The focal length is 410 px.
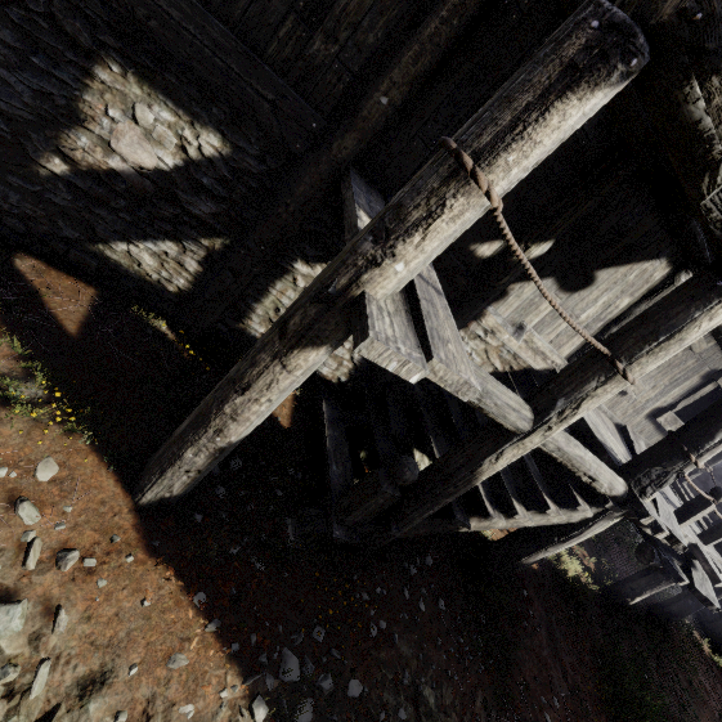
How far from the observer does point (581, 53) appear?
1.94 metres

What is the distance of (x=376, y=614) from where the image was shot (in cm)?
436

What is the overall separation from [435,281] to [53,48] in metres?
3.51

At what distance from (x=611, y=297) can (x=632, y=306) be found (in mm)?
456

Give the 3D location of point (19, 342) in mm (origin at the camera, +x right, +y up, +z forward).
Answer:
(-2852, 149, 3538)

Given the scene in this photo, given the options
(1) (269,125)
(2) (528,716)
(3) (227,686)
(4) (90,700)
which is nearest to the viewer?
(4) (90,700)

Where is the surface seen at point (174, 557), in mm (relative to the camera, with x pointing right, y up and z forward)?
(-1530, -1623, 3412)

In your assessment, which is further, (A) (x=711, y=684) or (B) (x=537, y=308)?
(A) (x=711, y=684)

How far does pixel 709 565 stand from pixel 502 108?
747cm

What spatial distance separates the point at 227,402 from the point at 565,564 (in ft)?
25.8

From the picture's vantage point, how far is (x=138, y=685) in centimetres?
276

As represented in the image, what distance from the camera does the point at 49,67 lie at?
3371 mm

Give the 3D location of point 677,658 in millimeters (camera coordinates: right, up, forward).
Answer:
(7003, -6566, 8804)

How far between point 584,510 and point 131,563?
15.2ft

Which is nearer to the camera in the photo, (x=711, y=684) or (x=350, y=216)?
(x=350, y=216)

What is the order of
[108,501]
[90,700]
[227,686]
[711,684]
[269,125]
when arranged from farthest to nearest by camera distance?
[711,684] > [269,125] > [108,501] > [227,686] > [90,700]

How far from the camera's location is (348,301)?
2.53m

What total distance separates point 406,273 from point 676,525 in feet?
18.4

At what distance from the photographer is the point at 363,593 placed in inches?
173

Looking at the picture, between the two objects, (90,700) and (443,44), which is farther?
(443,44)

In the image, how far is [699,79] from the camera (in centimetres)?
200

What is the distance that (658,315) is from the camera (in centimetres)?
326

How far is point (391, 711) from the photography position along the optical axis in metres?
3.83
